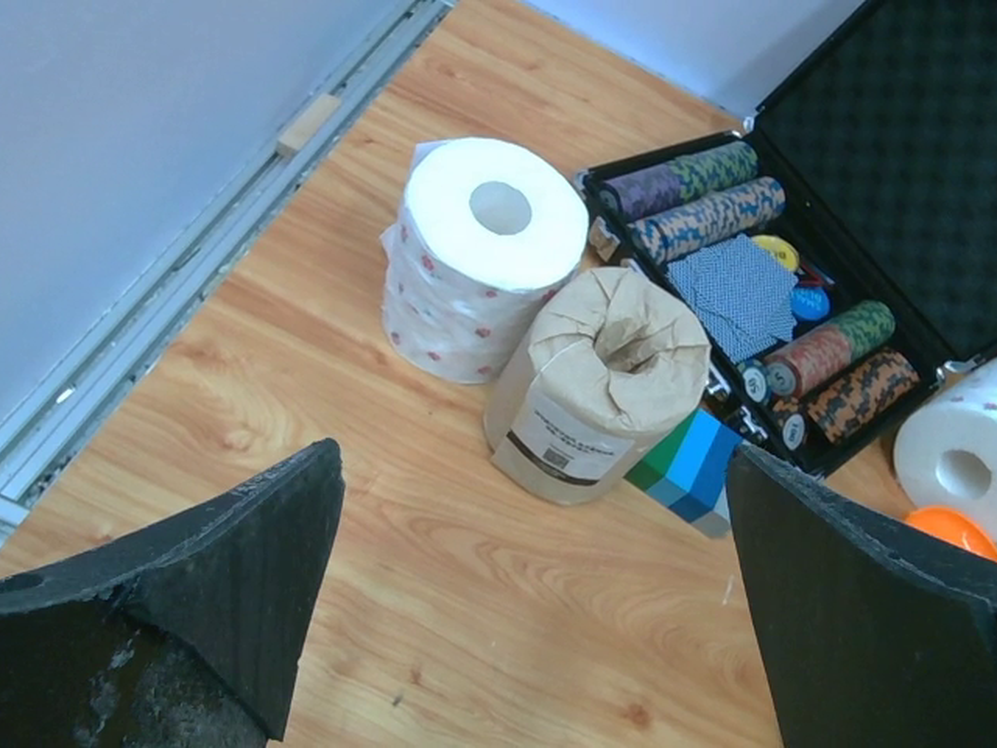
The tan roll located at [595, 382] needs to end up where the white roll located at [483, 257] is; how far left/right, up/down and forward/back should it go by the camera's axes? Use mm. Positive means right and down and forward. (-59, -67, 18)
Horizontally in the image, which side of the gripper is the blue-green block located at [686, 468] on? right
Answer up or down. In the frame, which way is the white roll located at [483, 257] from the blue-green block located at [686, 468]? up
